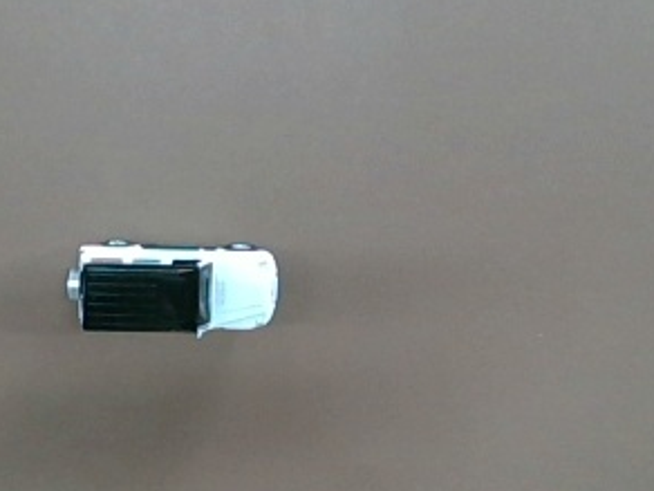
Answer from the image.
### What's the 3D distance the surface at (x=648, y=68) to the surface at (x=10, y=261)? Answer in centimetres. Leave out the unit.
43.6

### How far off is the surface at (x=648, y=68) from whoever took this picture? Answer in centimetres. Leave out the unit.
59.7

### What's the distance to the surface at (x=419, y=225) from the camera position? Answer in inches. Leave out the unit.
23.2

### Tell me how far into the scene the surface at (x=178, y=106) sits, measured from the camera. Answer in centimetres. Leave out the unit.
55.1

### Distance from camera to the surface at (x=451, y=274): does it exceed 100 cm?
Nope.

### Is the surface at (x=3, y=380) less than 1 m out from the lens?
Yep.

